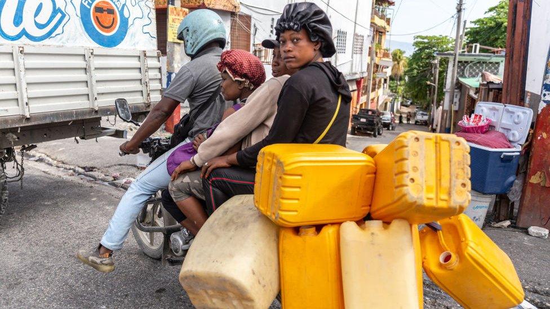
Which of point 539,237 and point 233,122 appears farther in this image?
point 539,237

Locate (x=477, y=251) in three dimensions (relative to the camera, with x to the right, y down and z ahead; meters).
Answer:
(0.84, 0.41, 1.83)

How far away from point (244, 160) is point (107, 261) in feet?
4.60

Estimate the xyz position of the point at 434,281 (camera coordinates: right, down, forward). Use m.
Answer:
(0.73, 0.58, 2.02)

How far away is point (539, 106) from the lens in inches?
203

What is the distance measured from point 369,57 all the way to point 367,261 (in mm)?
35149

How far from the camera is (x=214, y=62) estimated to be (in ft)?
10.2

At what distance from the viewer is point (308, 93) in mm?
2051

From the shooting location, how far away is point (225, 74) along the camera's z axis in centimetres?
271

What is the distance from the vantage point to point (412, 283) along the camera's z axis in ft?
5.37

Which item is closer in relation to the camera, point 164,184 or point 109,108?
point 164,184

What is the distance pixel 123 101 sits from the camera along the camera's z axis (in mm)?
3283

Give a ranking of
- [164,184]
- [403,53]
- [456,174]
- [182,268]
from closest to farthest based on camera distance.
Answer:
[456,174] < [182,268] < [164,184] < [403,53]

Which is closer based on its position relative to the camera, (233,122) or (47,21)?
(233,122)

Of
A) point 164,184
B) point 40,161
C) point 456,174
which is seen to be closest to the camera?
point 456,174

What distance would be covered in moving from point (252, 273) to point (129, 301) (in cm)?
189

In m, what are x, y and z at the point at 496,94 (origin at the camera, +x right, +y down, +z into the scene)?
(3.14, -0.84, 6.22)

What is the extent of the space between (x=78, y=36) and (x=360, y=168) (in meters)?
4.61

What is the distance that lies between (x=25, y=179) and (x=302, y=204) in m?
6.02

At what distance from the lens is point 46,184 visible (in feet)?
20.4

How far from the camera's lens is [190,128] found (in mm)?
3145

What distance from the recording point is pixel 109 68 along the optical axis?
5.54 metres

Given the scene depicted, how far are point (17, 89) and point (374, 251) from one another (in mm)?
4248
